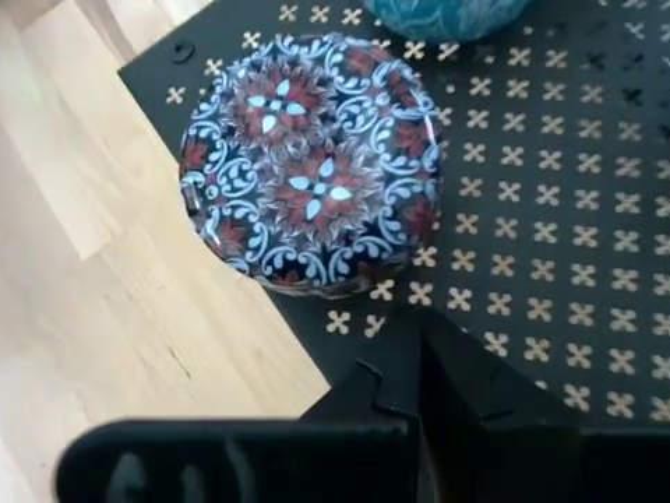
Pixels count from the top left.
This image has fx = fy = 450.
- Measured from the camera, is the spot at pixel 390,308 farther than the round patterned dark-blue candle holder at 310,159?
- Yep
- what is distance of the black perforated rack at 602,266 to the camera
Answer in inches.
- Its depth is about 4.8 inches.
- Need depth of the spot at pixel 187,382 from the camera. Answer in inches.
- 11.1 inches.
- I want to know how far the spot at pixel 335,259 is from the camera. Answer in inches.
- Maybe 3.7 inches.
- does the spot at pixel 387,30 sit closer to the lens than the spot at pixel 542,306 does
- Nope
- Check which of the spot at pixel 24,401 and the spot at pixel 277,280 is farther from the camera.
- I think the spot at pixel 24,401.
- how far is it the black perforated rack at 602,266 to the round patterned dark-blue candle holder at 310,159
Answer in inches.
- I'd say 3.4 inches.
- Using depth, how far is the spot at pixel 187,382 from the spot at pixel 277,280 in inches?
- The distance is about 8.3 inches.
